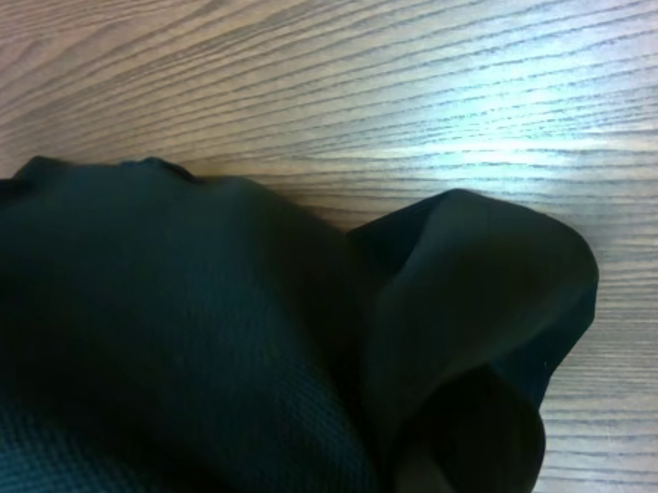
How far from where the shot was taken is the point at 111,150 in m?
0.411

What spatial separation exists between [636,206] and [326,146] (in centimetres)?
20.1

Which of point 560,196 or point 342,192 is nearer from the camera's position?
point 560,196

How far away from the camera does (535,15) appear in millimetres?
273

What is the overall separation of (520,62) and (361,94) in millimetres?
103

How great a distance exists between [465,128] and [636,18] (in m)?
0.111

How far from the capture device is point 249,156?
36.1 centimetres

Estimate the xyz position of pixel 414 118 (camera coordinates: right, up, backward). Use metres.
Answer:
(0.057, 0.084, -0.310)

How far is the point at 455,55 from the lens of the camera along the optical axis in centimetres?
29.4

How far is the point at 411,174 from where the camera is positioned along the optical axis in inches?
12.41

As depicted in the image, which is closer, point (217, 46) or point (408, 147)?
point (408, 147)

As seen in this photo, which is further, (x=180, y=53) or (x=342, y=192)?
(x=180, y=53)

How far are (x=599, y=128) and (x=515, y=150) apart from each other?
49 mm

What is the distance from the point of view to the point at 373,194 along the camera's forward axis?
328 millimetres

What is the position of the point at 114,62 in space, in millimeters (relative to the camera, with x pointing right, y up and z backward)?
(-173, 149, -398)

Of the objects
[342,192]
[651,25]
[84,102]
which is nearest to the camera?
[651,25]

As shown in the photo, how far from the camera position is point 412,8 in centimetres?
30.1

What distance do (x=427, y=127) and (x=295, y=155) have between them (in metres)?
0.097

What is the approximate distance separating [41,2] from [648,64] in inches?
18.33

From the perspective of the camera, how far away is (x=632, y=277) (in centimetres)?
27.1

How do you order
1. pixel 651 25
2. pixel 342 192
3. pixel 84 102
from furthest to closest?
1. pixel 84 102
2. pixel 342 192
3. pixel 651 25

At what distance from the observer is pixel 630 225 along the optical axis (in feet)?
0.879

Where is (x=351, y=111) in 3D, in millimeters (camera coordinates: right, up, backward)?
(16, 93, -326)
